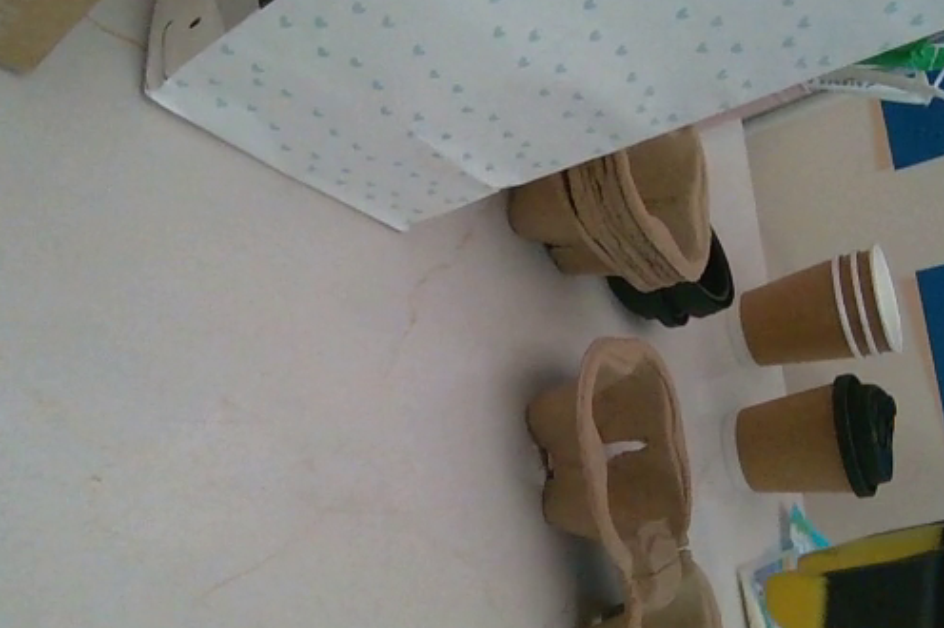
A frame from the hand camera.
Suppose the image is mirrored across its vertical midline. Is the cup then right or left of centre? left
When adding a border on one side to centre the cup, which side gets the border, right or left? right
